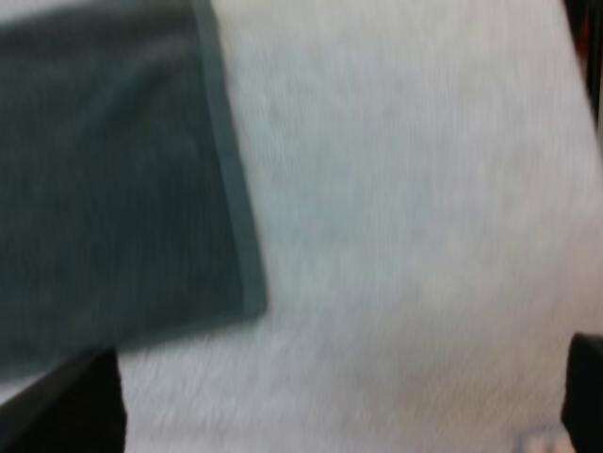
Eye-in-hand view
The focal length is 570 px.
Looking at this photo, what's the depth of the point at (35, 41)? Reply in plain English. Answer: The estimated depth of the point at (35, 41) from the camera is 16.3 inches.
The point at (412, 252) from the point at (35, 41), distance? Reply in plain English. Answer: The vector from the point at (412, 252) to the point at (35, 41) has a length of 12.0 inches.
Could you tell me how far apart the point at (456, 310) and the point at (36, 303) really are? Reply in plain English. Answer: The distance of the point at (456, 310) from the point at (36, 303) is about 10.2 inches.
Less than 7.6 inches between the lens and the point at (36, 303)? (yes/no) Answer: no
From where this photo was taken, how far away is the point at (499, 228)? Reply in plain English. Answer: Along the camera's viewing axis, the point at (499, 228) is 13.7 inches out.
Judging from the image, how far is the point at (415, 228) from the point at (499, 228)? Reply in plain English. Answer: Measured in 3D, the distance from the point at (415, 228) to the point at (499, 228) is 2.0 inches.
